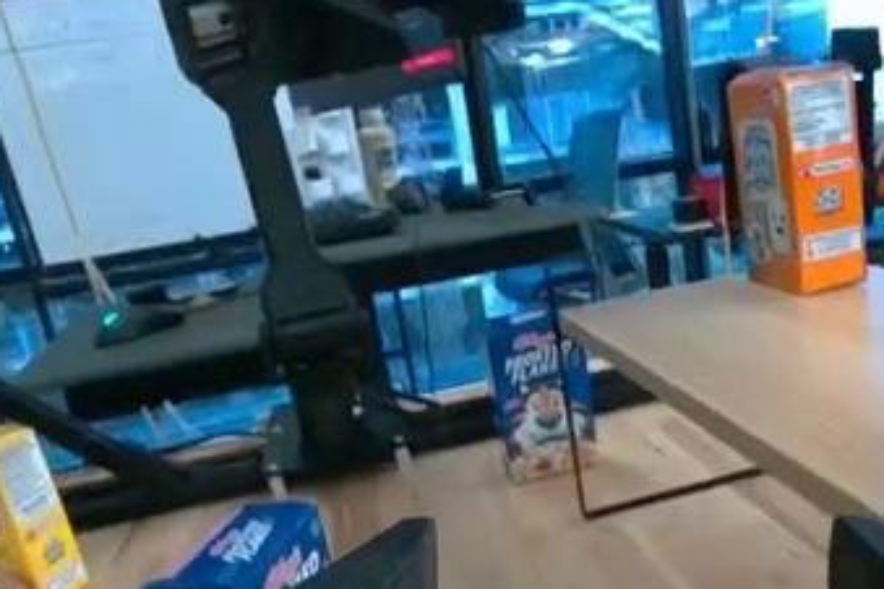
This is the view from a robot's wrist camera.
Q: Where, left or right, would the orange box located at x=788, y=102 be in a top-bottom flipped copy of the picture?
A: right
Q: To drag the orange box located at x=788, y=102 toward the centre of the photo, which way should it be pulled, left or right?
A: left
